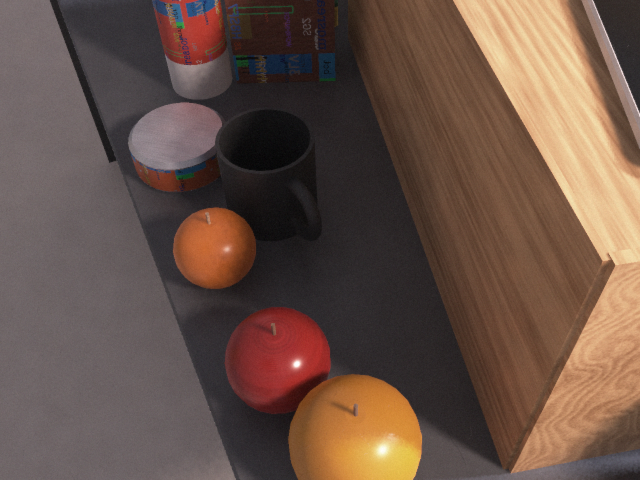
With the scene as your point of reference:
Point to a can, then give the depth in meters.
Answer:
(176, 147), 0.559 meters

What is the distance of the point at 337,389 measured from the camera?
14.86 inches

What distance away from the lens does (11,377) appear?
1.293 meters

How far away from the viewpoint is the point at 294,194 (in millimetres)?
486

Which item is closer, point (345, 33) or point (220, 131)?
point (220, 131)

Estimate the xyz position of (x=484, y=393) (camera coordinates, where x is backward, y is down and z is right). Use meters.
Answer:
(-0.428, 0.098, 0.105)

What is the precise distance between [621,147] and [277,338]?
21.7 cm

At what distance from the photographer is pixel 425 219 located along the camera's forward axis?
508mm

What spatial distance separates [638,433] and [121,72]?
1.852 feet

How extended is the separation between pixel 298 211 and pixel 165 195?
12.7 cm

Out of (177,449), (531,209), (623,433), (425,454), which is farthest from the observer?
(177,449)

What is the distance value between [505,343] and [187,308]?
23.6cm

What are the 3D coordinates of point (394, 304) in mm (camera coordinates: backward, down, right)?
(-494, 47, 55)

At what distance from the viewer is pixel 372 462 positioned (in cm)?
35.3

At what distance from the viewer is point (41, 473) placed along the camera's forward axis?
1170mm

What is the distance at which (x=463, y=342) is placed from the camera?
0.457 meters

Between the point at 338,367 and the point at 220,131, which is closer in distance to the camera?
the point at 338,367

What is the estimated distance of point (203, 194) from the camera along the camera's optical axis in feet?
1.877
